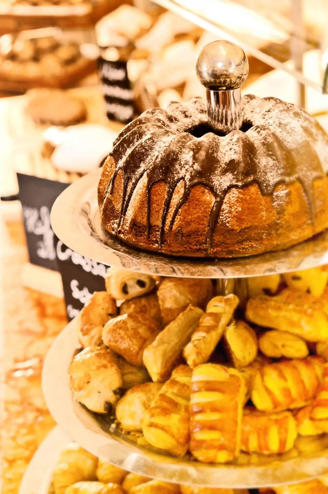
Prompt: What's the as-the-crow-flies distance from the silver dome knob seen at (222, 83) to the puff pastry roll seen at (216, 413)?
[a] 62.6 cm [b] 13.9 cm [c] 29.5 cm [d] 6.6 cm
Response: c

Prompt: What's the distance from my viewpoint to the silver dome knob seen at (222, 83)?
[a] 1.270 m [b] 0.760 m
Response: b

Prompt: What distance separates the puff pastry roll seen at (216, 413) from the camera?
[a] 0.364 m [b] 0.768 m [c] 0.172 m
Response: b

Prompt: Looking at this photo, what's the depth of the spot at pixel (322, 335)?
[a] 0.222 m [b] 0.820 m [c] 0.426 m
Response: b

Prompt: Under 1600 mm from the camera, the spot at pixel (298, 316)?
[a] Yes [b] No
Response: a

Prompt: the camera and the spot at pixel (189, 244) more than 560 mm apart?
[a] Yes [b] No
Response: a

